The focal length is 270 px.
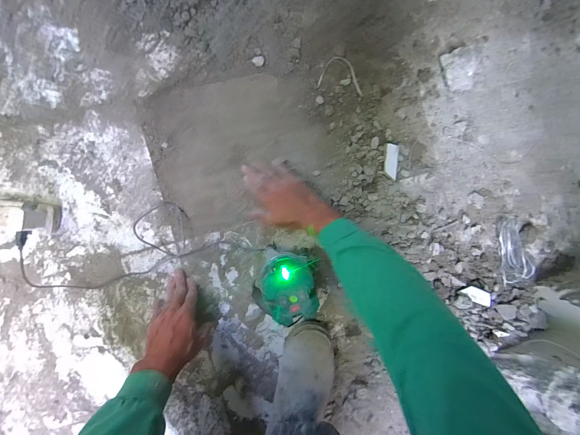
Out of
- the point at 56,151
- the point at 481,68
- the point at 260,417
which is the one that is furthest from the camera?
the point at 481,68

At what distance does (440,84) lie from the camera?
631 millimetres

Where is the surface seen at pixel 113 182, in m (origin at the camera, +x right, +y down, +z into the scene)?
(-0.358, -0.071, 0.541)

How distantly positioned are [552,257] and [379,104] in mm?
575

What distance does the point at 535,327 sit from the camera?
62.9cm

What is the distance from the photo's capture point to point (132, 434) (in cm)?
31.1

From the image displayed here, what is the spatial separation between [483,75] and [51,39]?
95.5 centimetres

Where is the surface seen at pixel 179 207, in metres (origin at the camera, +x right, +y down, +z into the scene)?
(-0.231, -0.021, 0.556)

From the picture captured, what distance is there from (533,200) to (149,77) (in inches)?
36.67

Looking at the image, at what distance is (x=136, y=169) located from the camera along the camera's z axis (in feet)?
1.786

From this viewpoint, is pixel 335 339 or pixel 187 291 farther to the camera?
pixel 335 339

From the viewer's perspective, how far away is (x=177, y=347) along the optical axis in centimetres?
43.4

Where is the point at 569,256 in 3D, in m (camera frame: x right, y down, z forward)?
(0.701, 0.097, 0.672)

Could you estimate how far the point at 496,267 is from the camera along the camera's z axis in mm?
640

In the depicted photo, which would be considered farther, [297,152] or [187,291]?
[297,152]

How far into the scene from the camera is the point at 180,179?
22.04 inches

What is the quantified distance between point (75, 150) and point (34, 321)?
1.157 feet

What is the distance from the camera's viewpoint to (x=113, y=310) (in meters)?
0.548

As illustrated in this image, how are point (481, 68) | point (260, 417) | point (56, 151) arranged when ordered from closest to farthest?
point (56, 151), point (260, 417), point (481, 68)

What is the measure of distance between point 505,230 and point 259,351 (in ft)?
2.075

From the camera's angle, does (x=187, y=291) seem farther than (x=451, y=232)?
No

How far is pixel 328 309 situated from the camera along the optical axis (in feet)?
1.941

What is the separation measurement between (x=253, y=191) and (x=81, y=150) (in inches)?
13.80
